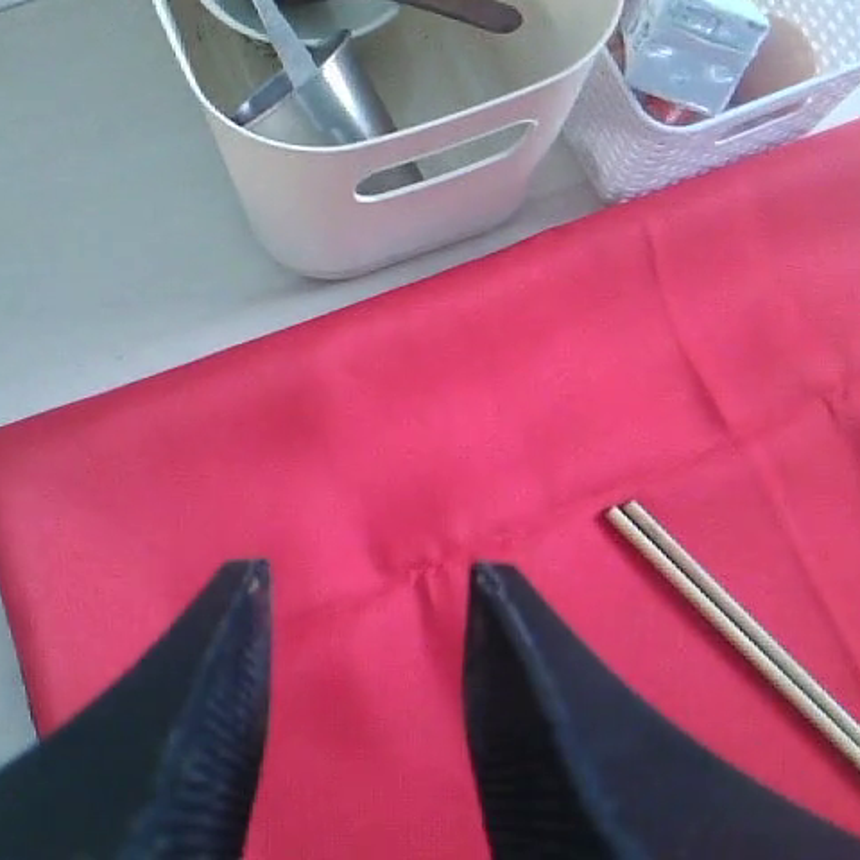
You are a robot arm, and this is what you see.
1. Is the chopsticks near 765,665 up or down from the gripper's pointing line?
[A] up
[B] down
B
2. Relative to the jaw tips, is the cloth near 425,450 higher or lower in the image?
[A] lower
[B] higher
B
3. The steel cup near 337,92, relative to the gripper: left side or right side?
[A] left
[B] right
A
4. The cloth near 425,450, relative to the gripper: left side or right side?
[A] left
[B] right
B
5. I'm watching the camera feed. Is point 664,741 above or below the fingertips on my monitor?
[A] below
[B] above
A
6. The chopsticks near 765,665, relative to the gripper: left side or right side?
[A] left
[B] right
B
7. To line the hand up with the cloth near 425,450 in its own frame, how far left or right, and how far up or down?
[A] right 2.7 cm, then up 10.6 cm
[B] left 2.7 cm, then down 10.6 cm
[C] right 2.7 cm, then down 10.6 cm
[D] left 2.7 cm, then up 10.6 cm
C
